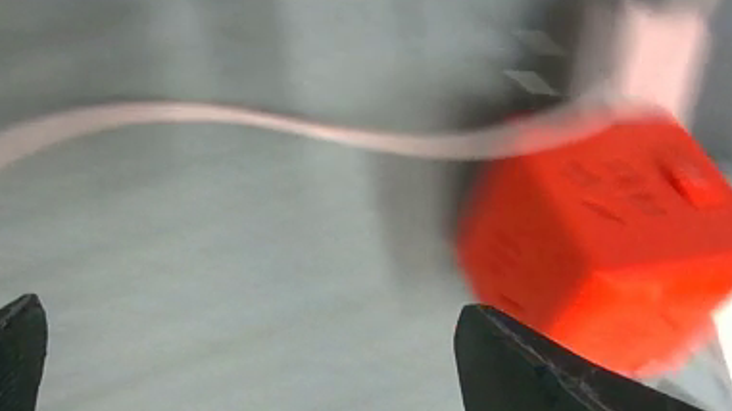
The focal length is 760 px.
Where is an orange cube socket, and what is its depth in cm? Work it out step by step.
Location: (611, 237)
Opposite edges: (524, 156), (704, 336)
Span in the image = √((704 - 524)² + (336 - 156)²) = 255 px
Real span ≈ 7.3 cm
Distance from the camera = focal length × real span / span in the image = 760 × 7.3 / 255 = 21.8 cm
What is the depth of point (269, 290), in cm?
25.6
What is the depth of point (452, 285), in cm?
27.3
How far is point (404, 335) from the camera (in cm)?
27.6
